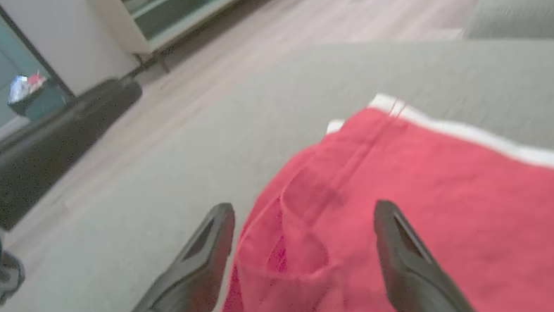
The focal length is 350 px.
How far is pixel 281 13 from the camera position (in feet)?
6.91

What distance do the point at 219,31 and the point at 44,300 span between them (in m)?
2.23

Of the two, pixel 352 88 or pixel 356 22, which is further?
pixel 356 22

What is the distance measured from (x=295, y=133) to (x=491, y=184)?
0.695ft

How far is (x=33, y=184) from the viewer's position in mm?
159

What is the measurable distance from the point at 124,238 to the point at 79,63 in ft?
7.17

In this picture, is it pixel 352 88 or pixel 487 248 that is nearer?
pixel 487 248

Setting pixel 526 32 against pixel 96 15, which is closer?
pixel 526 32

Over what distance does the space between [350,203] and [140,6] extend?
2.36 m

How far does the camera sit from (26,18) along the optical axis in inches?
76.92

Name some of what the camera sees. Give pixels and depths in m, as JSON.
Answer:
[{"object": "red cloth", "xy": [481, 256], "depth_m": 0.114}]

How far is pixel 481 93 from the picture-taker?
0.26m

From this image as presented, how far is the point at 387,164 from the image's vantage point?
153 mm

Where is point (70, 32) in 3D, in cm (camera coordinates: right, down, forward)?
(-117.4, -70.2, 208.4)

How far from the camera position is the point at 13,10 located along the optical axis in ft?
6.27

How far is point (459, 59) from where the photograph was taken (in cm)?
32.0

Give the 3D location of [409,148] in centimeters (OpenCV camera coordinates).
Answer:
(6.0, -0.3, 15.5)

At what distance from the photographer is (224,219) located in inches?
3.96
